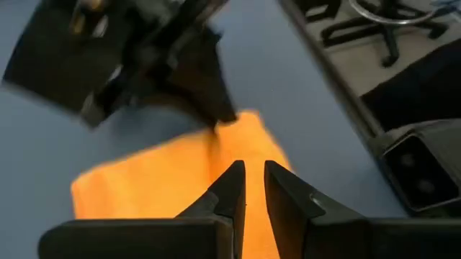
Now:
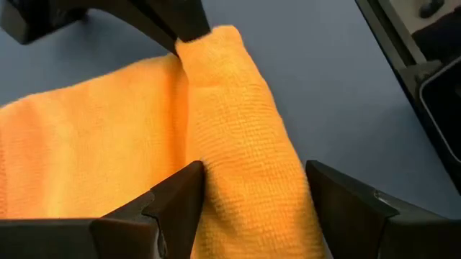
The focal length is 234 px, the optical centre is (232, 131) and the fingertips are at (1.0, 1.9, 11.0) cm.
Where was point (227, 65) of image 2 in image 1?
[252, 138]
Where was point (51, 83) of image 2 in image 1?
[109, 153]
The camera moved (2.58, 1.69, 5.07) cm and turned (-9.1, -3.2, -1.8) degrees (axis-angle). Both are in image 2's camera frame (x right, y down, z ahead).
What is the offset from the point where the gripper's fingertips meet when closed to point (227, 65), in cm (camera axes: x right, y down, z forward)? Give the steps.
Match in image 1: (252, 138)
Lens distortion: small
With the camera's turn undone = (252, 138) rotated by (9.1, 3.2, 1.8) degrees = (266, 101)
Parallax in x = 266 - 227 = 39 px
Pixels from centre = 266 - 232 = 34 px
Depth = (focal length * move right - pixels from centre * move ahead) / parallax = (234 * 2.58 - 34 * 5.07) / 39 = (603.72 - 172.38) / 39 = 431.34 / 39 = 11.1 cm
Right of the camera = (x - centre x) * depth / focal length = (227 - 232) * 11.1 / 234 = -0.2 cm
Down from the camera = (y - centre y) * depth / focal length = (65 - 131) * 11.1 / 234 = -3.1 cm
Offset = (right, down, depth) - fingertips = (-0.2, -3.1, 11.1) - (1.0, 1.9, 11.0) = (-1.2, -5.0, 0.1) cm
Is that point where the fingertips would close? no
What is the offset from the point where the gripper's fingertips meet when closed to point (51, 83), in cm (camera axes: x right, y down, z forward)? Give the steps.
Match in image 1: (109, 153)
Lens distortion: small
With the camera's turn undone = (109, 153) rotated by (9.1, 3.2, 1.8) degrees = (125, 112)
Parallax in x = 125 - 51 = 74 px
Pixels from centre = 125 - 232 = -107 px
Depth = (focal length * move right - pixels from centre * move ahead) / parallax = (234 * 2.58 - (-107) * 5.07) / 74 = (603.72 - (-542.49)) / 74 = 1146.21 / 74 = 15.5 cm
Right of the camera ~ -12.2 cm
Down from the camera ~ -3.2 cm
Offset = (right, down, depth) - fingertips = (-12.2, -3.2, 15.5) - (1.0, 1.9, 11.0) = (-13.2, -5.1, 4.5) cm
Is that point where the fingertips would close? no
